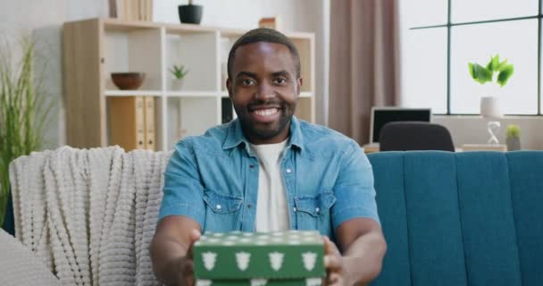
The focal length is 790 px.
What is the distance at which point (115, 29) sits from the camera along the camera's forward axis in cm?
450

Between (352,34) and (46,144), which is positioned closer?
(46,144)

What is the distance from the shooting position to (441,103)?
583 centimetres

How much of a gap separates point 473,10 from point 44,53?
9.97 feet

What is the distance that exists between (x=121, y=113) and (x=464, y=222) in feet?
9.10

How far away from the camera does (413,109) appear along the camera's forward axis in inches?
211

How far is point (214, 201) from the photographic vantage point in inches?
70.7

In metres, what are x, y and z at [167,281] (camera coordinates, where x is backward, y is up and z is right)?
(-1.53, -0.27, -0.20)

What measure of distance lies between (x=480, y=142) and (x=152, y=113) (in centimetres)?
232

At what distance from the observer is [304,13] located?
589cm

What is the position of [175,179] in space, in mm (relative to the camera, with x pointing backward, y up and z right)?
(-1774, -81, -216)

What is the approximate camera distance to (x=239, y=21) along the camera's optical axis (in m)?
5.33

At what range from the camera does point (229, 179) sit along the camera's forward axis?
181 centimetres

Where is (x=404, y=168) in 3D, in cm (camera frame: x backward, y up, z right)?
(-203, -7, 34)

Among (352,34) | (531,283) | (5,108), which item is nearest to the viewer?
(531,283)

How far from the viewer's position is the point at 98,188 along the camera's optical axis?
1.99 m

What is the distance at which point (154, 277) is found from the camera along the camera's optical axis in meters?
1.91

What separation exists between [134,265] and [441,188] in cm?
80

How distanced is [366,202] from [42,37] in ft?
9.61

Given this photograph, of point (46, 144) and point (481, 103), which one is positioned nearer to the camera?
point (46, 144)

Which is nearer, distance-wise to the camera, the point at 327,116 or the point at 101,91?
the point at 101,91

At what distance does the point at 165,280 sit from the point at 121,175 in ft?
1.74

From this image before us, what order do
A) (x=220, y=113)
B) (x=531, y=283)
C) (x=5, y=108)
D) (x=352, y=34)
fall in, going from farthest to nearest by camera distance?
(x=352, y=34)
(x=220, y=113)
(x=5, y=108)
(x=531, y=283)
